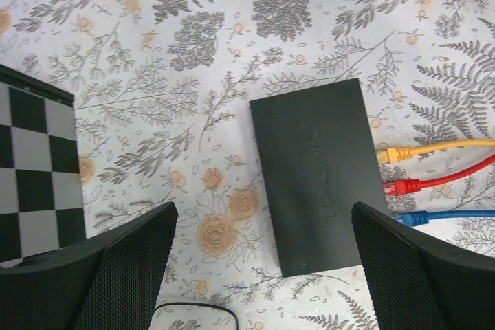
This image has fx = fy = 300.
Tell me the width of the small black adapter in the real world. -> 9.7 cm
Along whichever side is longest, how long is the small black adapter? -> 15.6 cm
